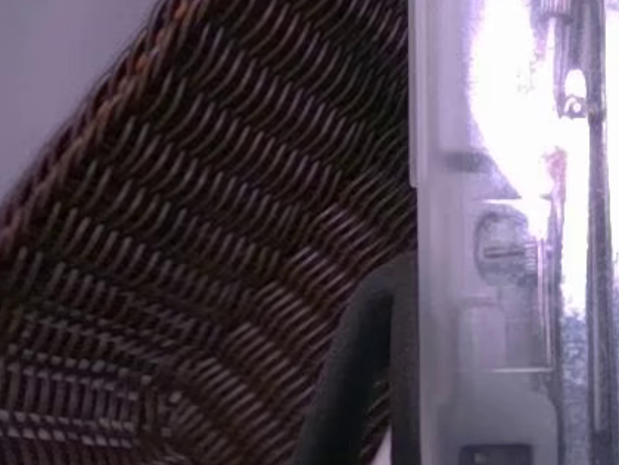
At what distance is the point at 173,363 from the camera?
0.405 metres

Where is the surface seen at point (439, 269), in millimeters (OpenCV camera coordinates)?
(20, 6, 141)

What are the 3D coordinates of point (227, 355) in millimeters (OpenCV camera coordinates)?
(-32, 52, 406)

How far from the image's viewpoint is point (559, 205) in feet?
0.457

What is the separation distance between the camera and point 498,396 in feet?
0.452

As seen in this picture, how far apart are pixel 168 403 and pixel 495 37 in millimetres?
295

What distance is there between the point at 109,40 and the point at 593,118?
23.1cm

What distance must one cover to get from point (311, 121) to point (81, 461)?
0.505 ft

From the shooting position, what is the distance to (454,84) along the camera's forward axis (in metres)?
0.144

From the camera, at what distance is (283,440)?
38.1 centimetres

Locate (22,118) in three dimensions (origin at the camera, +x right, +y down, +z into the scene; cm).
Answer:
(-9.2, -3.6, 34.3)

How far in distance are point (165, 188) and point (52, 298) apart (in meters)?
0.057

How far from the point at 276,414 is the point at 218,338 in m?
0.042

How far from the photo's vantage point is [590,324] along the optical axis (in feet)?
0.449

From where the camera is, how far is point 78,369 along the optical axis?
1.254 feet

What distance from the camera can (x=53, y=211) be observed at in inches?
13.49

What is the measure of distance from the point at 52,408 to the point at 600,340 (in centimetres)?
28.1

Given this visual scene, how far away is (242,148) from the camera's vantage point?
363 millimetres
